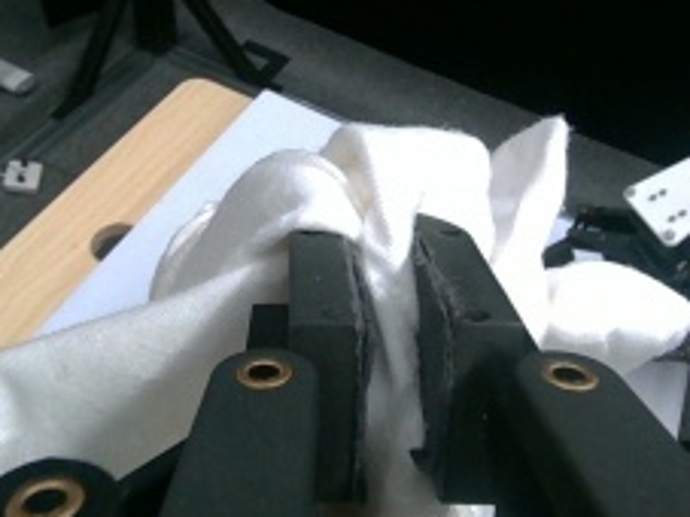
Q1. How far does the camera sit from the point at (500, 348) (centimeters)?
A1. roughly 7.9 cm

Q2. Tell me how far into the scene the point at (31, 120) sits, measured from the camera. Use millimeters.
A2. roughly 1589 mm

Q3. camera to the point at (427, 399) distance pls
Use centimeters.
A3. roughly 9.0 cm

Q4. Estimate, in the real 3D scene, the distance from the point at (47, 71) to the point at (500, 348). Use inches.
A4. roughly 74.3 in

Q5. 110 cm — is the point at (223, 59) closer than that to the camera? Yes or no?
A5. no

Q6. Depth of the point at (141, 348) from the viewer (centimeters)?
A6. roughly 12.2 cm

